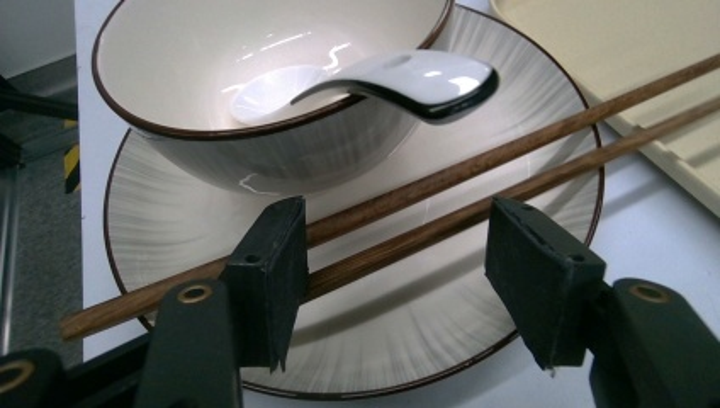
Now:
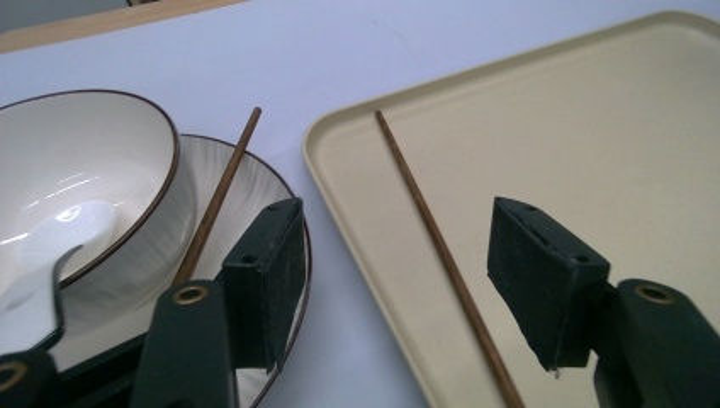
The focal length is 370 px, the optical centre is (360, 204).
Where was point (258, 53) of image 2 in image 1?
out of view
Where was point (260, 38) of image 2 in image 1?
out of view
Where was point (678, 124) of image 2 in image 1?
out of view
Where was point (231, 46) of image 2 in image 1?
out of view
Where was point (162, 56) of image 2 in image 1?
out of view
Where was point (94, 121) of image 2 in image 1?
out of view
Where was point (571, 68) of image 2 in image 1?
out of view
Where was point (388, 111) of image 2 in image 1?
out of view
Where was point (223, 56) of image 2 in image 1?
out of view
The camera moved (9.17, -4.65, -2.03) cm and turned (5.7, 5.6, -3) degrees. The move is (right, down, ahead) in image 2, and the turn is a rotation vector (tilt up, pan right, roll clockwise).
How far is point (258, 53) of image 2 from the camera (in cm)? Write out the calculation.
In image 1: out of view, so can't triangulate
Estimated depth ≈ 31.7 cm
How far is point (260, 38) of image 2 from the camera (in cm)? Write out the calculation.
In image 1: out of view, so can't triangulate
Estimated depth ≈ 33.1 cm
